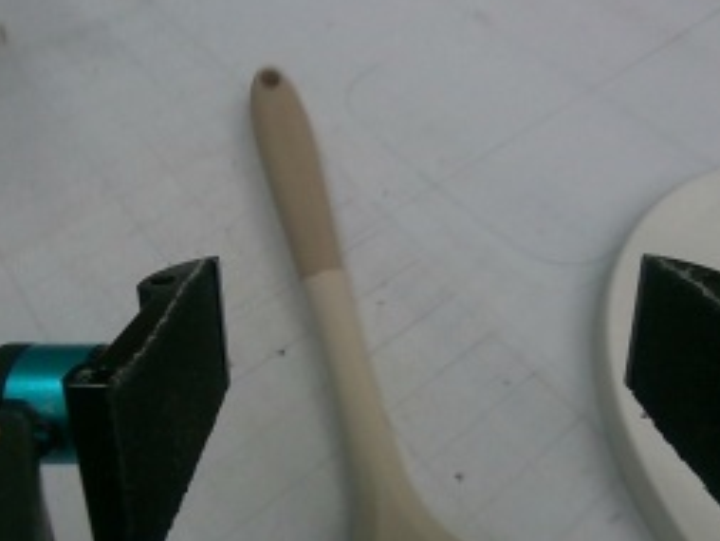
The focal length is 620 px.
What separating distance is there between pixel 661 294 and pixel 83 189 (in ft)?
0.738

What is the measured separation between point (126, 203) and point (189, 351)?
173 millimetres

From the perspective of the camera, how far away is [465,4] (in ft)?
1.092

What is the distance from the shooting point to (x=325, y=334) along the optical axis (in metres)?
0.206

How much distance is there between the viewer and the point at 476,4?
13.11 inches

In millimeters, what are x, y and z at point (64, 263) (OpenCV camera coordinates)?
(-109, -3, 227)

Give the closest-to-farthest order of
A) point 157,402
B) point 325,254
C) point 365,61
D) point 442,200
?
point 157,402 → point 325,254 → point 442,200 → point 365,61

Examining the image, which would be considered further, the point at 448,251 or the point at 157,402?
the point at 448,251

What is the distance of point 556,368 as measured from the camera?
20.1 cm

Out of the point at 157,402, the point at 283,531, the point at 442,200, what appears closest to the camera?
the point at 157,402

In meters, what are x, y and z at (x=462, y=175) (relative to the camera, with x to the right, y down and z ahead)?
(0.042, -0.039, 0.254)

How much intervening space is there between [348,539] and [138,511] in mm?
109

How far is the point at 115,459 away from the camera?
0.070m

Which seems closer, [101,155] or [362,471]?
[362,471]

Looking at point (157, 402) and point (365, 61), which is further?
point (365, 61)

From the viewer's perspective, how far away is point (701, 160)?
0.850 feet

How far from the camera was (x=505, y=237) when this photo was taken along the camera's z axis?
9.23 inches

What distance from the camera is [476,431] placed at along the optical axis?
188 millimetres

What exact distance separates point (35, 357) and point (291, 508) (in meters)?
0.114

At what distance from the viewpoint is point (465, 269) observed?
0.225 m

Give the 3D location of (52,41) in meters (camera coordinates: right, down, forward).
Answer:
(-0.155, -0.116, 0.312)

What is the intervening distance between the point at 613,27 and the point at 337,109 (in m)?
0.157
